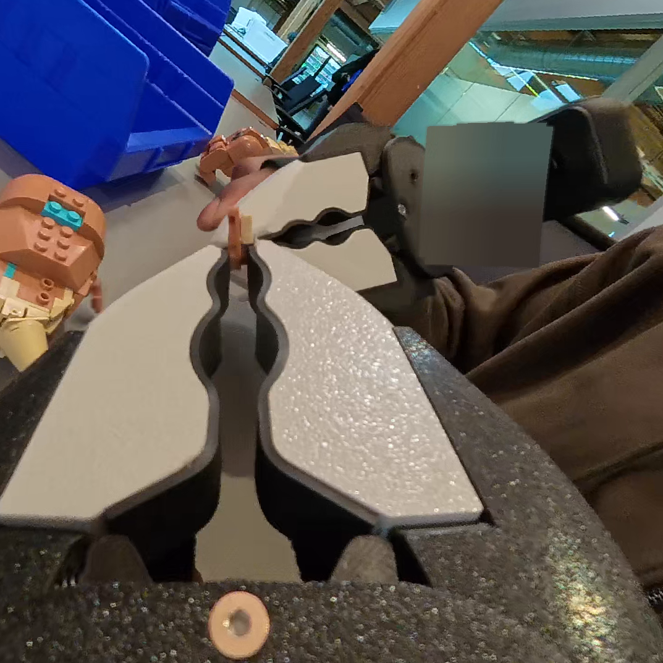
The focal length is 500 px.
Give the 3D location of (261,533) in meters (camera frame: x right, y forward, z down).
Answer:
(-0.033, 0.221, 0.085)

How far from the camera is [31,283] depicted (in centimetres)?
16.9

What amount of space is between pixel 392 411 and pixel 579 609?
31 millimetres

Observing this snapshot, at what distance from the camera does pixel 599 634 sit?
0.203 ft

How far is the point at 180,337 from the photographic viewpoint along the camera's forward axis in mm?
90

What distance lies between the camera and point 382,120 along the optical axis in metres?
1.725

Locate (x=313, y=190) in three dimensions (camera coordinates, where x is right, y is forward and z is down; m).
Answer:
(-0.009, 0.204, -0.060)

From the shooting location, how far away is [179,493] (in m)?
0.068

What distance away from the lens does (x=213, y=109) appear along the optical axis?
0.439 m

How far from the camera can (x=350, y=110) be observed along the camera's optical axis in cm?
119.0

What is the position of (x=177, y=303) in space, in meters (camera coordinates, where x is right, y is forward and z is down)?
(-0.032, 0.098, -0.006)

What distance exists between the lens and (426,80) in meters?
1.683

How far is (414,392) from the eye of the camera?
86 mm
